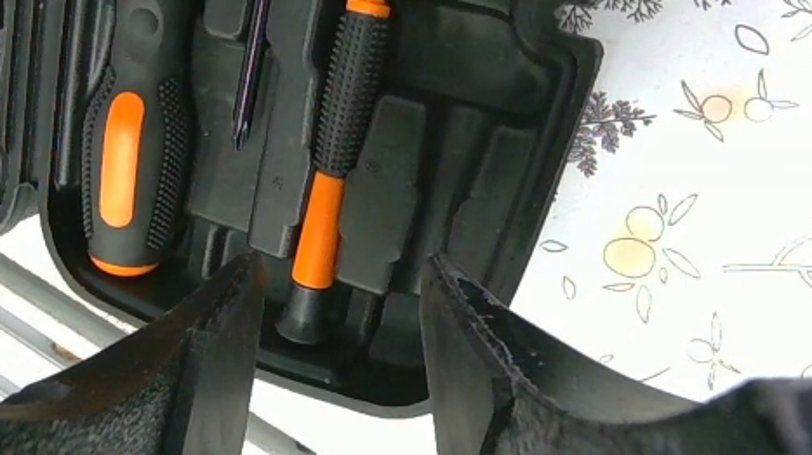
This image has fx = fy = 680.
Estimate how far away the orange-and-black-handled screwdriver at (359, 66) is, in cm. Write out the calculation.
Physical size ≈ 1.3 cm
Edge pixels: (331, 60), (382, 71)
Size in the image = √((382 − 331)² + (71 − 60)²) = 52 px
Depth = focal length × physical size ÷ size in the image = 680 × 1.3 ÷ 52 = 17.0 cm
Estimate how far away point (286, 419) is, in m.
0.226
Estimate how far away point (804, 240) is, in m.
0.160
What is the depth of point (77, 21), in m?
0.192
